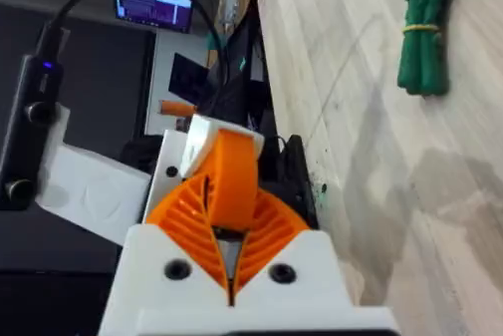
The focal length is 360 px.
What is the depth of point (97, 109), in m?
1.848
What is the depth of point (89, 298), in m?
1.520
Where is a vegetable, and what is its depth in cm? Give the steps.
Location: (424, 44)
Edges: (403, 44), (445, 44)
Apparent size = 445 - 403 = 42 px
True size ≈ 2.8 cm
Distance from the camera = focal length × true size / apparent size = 360 × 2.8 / 42 = 24.0 cm
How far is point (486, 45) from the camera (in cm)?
22.5
